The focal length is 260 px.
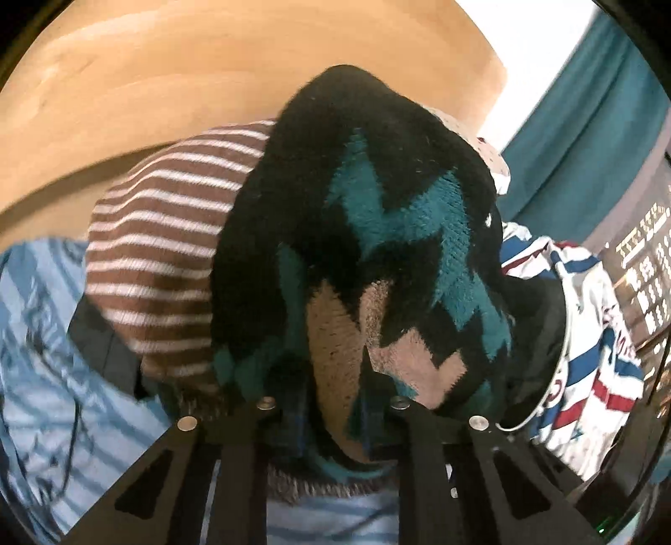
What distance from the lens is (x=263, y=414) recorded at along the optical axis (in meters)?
0.074

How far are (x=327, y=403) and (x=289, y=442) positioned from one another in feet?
0.092

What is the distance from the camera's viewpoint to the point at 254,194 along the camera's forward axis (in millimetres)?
92

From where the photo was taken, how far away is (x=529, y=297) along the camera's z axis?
0.311 metres

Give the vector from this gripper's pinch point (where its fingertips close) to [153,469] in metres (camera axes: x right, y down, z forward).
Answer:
(-0.052, 0.019, -0.085)

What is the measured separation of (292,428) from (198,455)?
3.2cm

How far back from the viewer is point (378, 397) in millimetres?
83

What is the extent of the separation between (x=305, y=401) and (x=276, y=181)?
8.1cm

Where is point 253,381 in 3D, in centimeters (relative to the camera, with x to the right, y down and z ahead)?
(-3.6, 4.4, 10.7)

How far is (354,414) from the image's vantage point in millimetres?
89

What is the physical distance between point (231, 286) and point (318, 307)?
37 mm

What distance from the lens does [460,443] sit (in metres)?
0.061

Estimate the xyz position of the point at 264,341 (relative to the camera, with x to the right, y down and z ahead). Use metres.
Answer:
(-0.029, 0.024, 0.102)

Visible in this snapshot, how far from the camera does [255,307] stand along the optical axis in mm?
100

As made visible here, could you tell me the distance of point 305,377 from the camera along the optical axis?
94mm

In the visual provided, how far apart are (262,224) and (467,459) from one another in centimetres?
10.6

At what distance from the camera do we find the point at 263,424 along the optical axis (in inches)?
2.83

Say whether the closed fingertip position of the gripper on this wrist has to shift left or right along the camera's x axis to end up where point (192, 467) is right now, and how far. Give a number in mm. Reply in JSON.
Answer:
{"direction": "left", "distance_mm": 40}

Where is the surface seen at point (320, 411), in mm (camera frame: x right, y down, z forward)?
(-5, 50, 92)

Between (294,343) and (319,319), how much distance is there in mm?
14

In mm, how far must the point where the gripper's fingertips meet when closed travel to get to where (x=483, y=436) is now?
86
